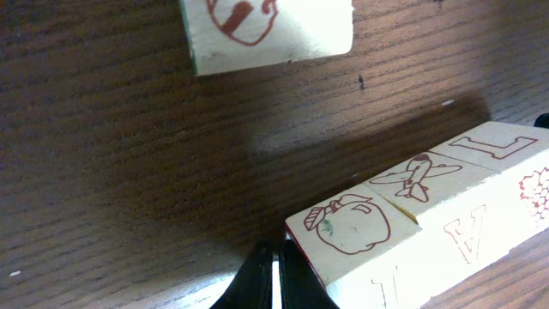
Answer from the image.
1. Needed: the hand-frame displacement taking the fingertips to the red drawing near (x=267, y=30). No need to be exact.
Left: 0cm, up: 7cm, back: 2cm
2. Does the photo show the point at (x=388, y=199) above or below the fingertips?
Above
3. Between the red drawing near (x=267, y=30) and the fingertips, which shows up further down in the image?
The fingertips
